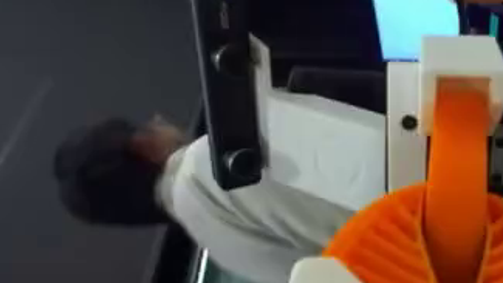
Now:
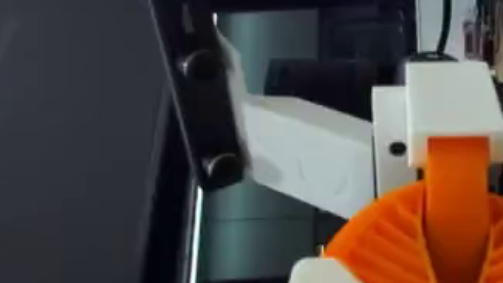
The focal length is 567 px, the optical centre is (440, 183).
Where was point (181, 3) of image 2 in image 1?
[221, 1]
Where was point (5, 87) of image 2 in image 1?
[29, 143]
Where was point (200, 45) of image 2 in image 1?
[233, 40]
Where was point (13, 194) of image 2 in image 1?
[20, 247]
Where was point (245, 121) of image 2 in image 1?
[267, 117]
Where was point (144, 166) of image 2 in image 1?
[153, 226]
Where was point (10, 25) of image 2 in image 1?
[43, 86]
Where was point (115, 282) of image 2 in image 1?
out of view
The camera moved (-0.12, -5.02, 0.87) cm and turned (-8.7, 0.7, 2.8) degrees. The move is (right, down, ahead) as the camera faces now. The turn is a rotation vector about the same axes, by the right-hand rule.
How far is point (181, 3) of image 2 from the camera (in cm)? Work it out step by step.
Match in image 1: (221, 1)
Lens distortion: small
Without the rotation = (221, 1) rotated by (8.7, -0.7, -2.8) degrees = (188, -89)
Shift in y = -89 - 3 = -92 px
Pixels from centre = -89 - 183 = -272 px
Depth = (focal length * move down - pixels from centre * move ahead) / shift = (567 * (-5.02) - (-272) * 0.87) / (-92) = (-2846.34 - (-236.64)) / (-92) = -2609.7 / (-92) = 28.4 cm
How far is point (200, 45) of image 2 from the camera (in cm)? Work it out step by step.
Match in image 1: (233, 40)
Lens distortion: small
Without the rotation = (233, 40) rotated by (8.7, -0.7, -2.8) degrees = (205, -46)
Shift in y = -46 - 45 = -91 px
Pixels from centre = -46 - 183 = -229 px
Depth = (focal length * move down - pixels from centre * move ahead) / shift = (567 * (-5.02) - (-229) * 0.87) / (-91) = (-2846.34 - (-199.23)) / (-91) = -2647.11 / (-91) = 29.1 cm
